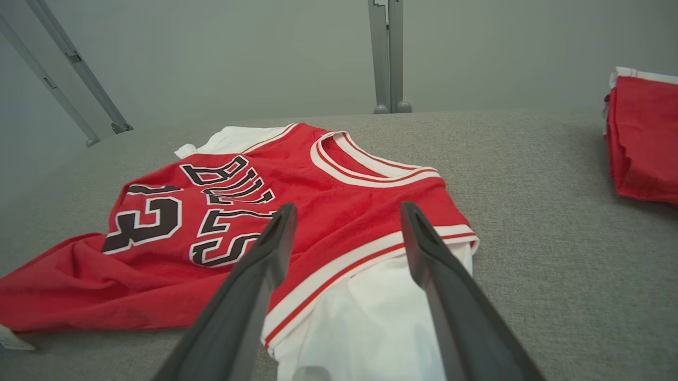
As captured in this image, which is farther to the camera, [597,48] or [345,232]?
[597,48]

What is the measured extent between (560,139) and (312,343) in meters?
0.305

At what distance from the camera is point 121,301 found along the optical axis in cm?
16.7

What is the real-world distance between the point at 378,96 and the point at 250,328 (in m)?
0.673

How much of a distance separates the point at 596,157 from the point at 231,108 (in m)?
0.830

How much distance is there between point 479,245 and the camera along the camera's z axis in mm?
186

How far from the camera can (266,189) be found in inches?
9.75

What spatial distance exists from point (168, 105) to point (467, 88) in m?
0.899

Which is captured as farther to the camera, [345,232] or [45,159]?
[45,159]

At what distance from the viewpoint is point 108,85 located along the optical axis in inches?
33.87

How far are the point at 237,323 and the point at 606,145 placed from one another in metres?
0.345

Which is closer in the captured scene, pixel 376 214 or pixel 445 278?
pixel 445 278

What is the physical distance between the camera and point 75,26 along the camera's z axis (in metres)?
0.737

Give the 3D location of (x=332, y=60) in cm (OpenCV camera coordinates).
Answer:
(-1.3, -31.6, 63.0)

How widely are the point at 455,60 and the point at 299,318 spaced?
626 mm

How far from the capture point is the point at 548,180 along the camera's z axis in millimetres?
222

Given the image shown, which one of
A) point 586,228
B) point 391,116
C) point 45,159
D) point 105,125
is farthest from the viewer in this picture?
point 105,125

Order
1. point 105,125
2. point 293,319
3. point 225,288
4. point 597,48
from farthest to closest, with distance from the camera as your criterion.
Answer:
point 105,125, point 597,48, point 293,319, point 225,288

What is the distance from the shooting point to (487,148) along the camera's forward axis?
27.1 centimetres

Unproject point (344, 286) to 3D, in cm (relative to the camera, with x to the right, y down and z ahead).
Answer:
(0.4, 6.0, 16.6)

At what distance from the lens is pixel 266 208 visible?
22.9cm

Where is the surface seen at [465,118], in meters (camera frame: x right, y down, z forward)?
(0.164, -0.094, 0.337)

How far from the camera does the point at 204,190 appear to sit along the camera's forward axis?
0.248 m
